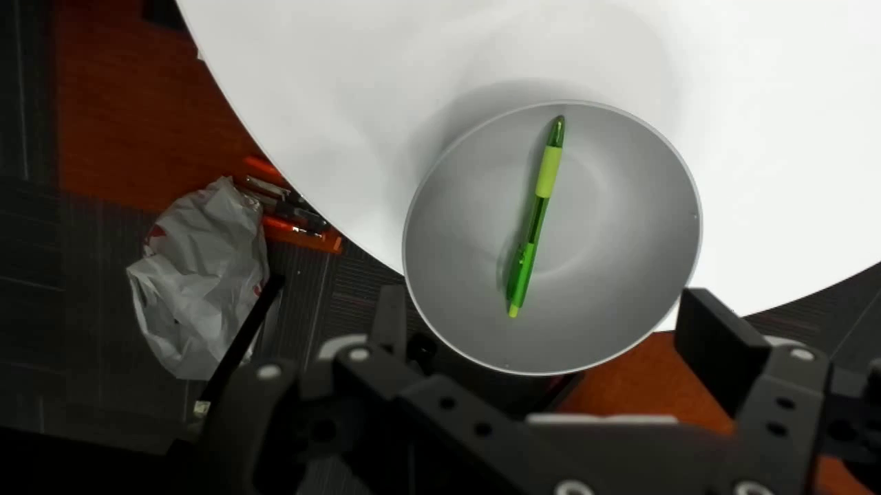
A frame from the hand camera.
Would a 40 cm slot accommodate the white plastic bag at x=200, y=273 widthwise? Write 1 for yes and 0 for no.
1

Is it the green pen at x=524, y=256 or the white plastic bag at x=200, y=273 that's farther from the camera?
The white plastic bag, I'd say.

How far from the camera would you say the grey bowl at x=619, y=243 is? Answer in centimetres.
About 33.8 cm.

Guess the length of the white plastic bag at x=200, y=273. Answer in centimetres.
Roughly 34.6 cm.

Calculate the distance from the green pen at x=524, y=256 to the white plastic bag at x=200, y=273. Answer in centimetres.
About 75.2 cm.

